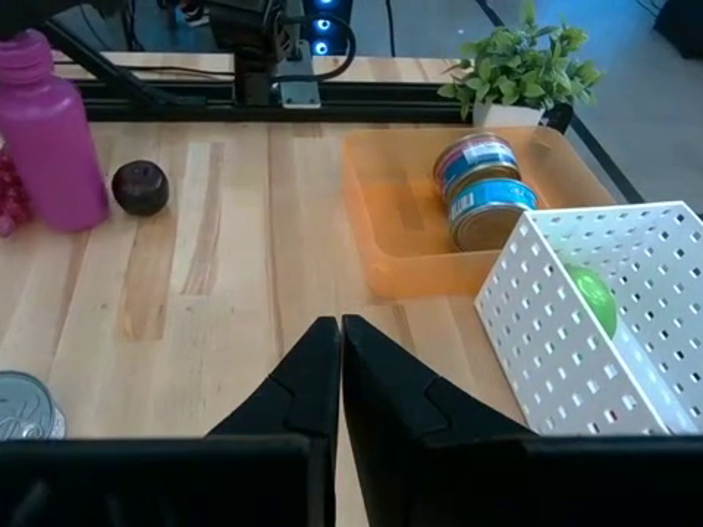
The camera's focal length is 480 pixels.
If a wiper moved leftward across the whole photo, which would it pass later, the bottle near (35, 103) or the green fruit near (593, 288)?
the bottle
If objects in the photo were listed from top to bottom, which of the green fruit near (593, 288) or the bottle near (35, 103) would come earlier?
the bottle
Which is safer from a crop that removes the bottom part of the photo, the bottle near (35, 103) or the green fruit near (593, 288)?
the bottle
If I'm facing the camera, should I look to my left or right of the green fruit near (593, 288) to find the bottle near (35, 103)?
right
